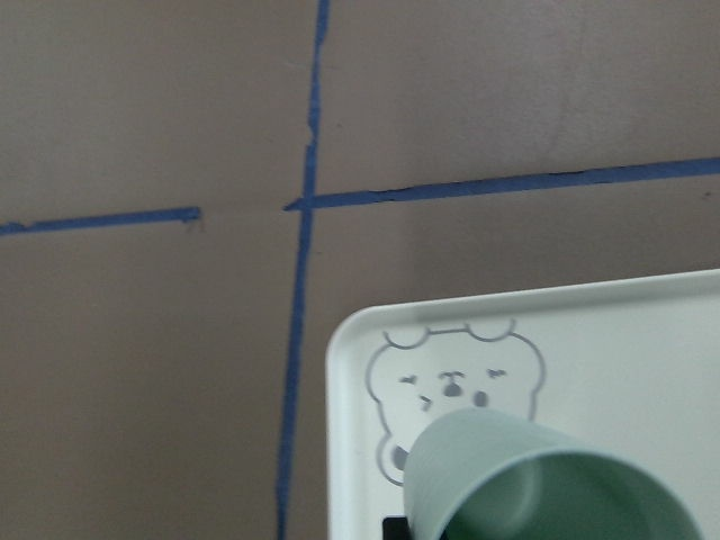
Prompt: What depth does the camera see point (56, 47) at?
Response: 48.9 cm

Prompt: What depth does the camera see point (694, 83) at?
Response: 30.6 cm

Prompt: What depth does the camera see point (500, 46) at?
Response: 35.0 cm

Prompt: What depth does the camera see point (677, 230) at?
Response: 29.0 cm

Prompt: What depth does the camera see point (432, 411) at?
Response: 30.5 cm

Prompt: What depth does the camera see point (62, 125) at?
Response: 46.1 cm

